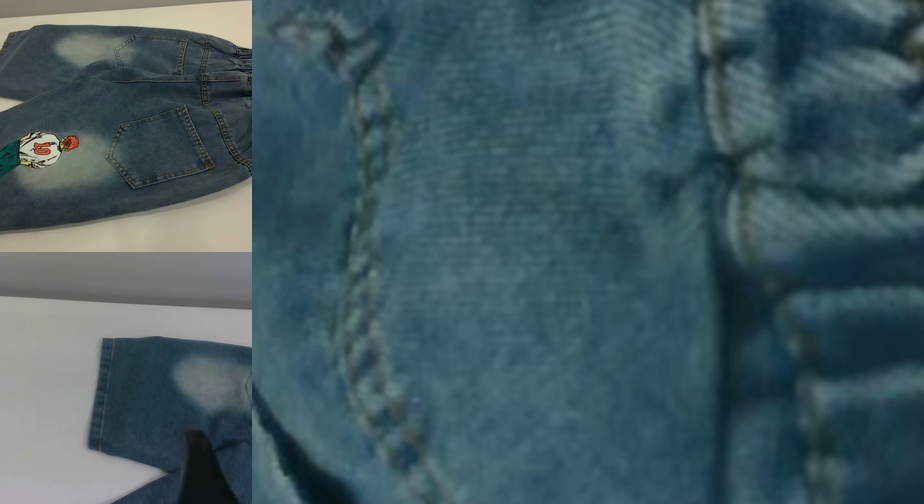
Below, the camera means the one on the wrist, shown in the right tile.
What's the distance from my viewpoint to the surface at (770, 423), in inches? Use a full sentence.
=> The camera sees the surface at (770, 423) at a depth of 5.6 inches.
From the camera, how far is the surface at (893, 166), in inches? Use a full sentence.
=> From the viewpoint of this photo, the surface at (893, 166) is 5.2 inches away.
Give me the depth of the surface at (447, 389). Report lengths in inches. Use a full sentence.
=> The distance between the lens and the surface at (447, 389) is 6.7 inches.
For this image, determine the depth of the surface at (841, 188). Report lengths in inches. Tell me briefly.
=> The scene depth at the surface at (841, 188) is 5.2 inches.
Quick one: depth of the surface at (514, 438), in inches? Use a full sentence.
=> Relative to the camera, the surface at (514, 438) sits at a depth of 6.5 inches.
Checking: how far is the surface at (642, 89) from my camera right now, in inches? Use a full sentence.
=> Seen from the camera, the surface at (642, 89) lies at a depth of 5.7 inches.
